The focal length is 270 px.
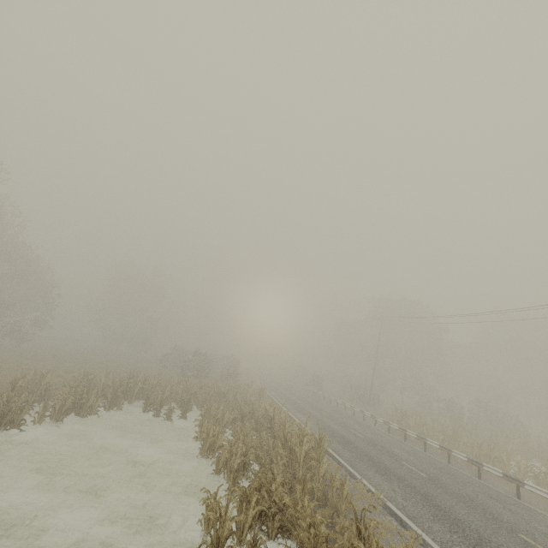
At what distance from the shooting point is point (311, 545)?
20.2 ft

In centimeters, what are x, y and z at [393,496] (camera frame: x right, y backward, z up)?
(454, -1041, -845)

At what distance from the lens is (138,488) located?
9930mm

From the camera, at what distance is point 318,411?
83.0 feet

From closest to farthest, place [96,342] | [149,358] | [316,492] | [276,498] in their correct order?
[276,498] → [316,492] → [149,358] → [96,342]

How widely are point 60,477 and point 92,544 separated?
13.4 ft

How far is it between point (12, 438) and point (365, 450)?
17.0 meters

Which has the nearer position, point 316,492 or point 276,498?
point 276,498

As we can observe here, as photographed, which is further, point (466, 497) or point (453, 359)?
point (453, 359)

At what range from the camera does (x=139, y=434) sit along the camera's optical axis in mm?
15109

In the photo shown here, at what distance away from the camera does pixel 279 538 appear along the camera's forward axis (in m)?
7.88

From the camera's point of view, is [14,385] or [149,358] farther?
[149,358]

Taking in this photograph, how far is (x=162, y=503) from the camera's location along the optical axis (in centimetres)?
925

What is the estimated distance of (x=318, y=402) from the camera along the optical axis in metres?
31.7

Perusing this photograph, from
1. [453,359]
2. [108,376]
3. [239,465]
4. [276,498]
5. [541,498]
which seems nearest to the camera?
[276,498]

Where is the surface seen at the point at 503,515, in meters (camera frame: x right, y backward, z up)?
(8.48, -10.15, -8.93)

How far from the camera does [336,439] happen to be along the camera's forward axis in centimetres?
1689

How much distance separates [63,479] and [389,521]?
443 inches
